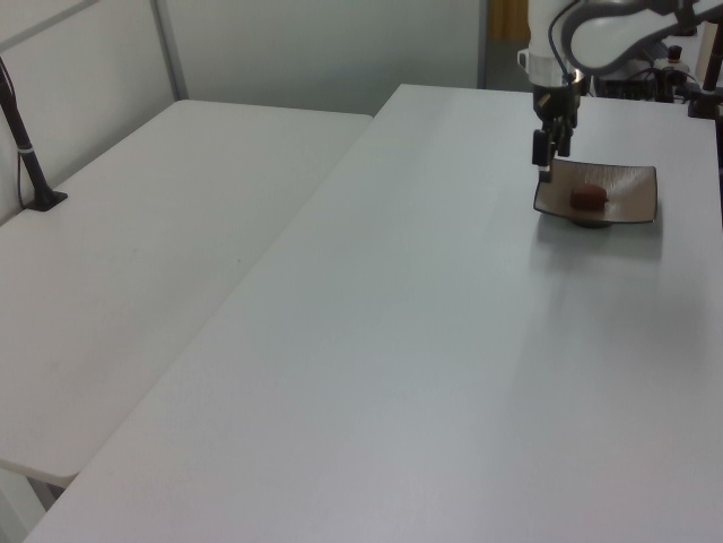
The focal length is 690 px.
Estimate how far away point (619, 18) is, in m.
0.902
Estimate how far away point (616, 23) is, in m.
0.905
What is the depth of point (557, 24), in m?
1.021
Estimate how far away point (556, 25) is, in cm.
102.3
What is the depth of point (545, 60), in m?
1.062
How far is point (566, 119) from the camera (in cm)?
116.0
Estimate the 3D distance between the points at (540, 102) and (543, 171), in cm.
11.7
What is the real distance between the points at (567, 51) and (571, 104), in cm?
16.2
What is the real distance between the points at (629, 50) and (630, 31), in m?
0.026
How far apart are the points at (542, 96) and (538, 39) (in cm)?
9.4
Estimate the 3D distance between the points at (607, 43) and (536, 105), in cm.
22.1
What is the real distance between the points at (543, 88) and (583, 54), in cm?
17.3
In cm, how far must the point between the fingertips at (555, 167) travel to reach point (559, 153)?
4.4
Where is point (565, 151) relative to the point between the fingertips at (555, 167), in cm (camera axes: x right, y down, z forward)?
2.4, -3.3, 1.9
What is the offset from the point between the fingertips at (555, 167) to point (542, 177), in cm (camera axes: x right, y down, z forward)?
-3.3, 2.2, -4.1
